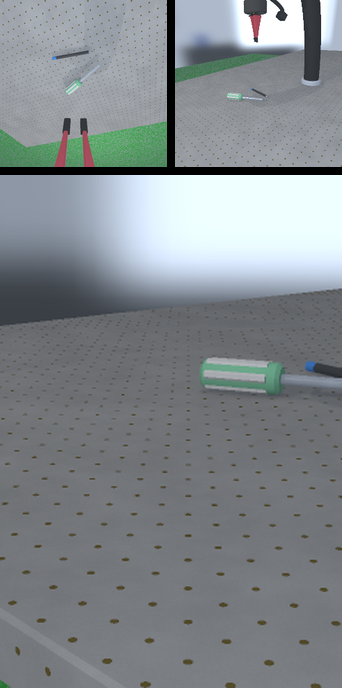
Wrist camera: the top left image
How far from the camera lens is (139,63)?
305 millimetres

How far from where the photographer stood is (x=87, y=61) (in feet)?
0.976

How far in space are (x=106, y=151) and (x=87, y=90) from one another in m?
2.226

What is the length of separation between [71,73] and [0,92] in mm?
285

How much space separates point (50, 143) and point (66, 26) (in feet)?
7.120

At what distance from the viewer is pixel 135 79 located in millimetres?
335

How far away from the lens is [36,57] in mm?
288

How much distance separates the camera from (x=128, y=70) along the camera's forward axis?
0.318m

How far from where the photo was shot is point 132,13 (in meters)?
0.237

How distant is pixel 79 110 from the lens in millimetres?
416

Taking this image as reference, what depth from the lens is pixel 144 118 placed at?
44.7cm

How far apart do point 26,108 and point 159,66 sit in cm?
51.1

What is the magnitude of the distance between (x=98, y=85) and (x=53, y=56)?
0.174 meters

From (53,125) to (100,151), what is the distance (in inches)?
80.70

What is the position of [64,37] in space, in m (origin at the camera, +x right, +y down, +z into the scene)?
(-0.053, -0.123, 0.260)

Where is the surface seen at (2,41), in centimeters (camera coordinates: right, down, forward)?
(-22.5, -11.5, 26.2)

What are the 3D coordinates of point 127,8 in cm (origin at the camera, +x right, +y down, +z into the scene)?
(9.9, -17.1, 23.1)

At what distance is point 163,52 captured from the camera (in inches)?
11.35
